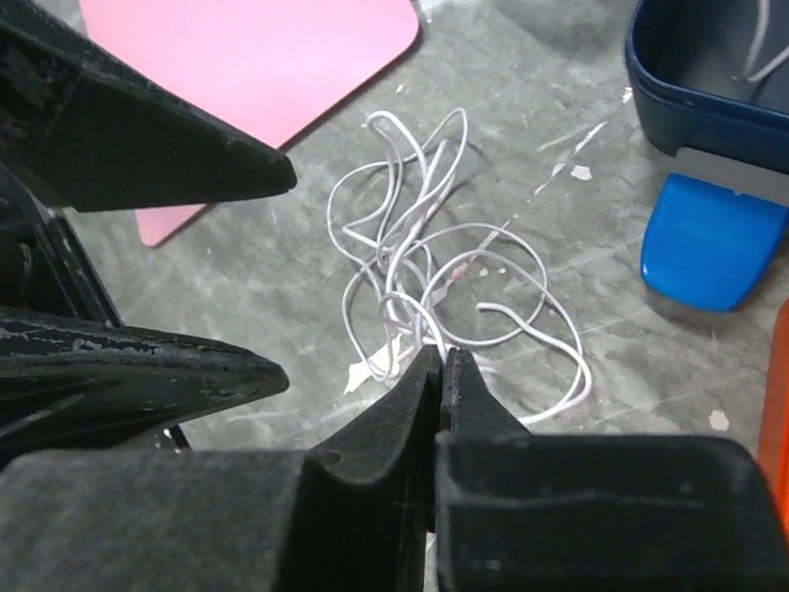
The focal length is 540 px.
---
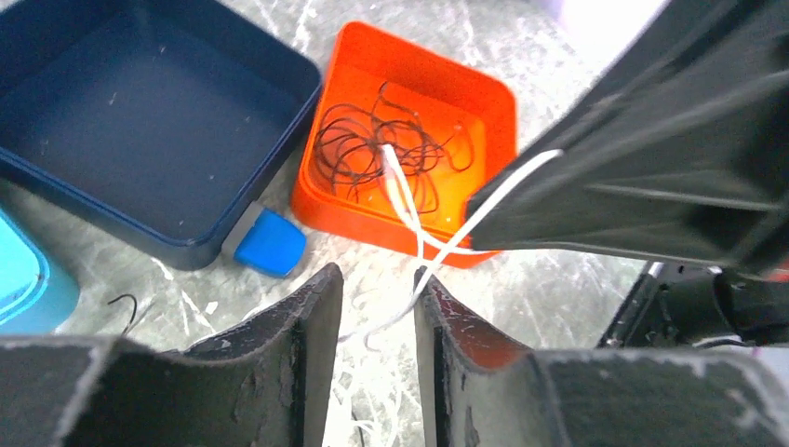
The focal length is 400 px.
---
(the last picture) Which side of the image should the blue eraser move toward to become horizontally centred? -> Right.
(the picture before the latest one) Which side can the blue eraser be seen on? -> Right.
